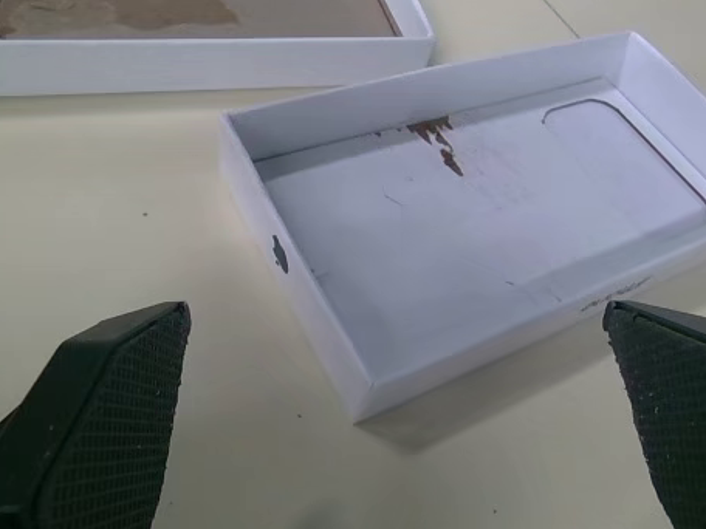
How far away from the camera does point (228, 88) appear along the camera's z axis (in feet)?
0.745

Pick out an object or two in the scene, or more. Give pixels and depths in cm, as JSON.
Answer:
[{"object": "lid", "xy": [508, 204], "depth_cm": 22.2}, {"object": "box", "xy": [154, 3], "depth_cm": 24.5}]

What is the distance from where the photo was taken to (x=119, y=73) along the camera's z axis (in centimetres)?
20.7

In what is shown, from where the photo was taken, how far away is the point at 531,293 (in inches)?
7.75

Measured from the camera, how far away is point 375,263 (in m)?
0.194

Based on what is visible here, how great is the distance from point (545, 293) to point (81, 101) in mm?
169

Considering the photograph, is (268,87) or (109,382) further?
(268,87)

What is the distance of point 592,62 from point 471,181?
9.7 centimetres

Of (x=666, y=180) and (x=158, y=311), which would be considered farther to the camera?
(x=666, y=180)

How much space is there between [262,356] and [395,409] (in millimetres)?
39

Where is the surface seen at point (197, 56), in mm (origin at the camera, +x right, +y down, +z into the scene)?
(-54, -72, 211)

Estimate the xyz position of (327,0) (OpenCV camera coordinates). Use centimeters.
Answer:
(-1.1, -11.7, 27.3)

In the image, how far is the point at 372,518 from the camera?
0.148m

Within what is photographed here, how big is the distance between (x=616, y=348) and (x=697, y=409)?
0.075ft

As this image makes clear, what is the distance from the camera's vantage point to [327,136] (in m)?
0.218

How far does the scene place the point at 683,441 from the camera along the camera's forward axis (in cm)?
8.0

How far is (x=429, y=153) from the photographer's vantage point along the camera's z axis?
0.229 metres

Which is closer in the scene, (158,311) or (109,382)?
(109,382)
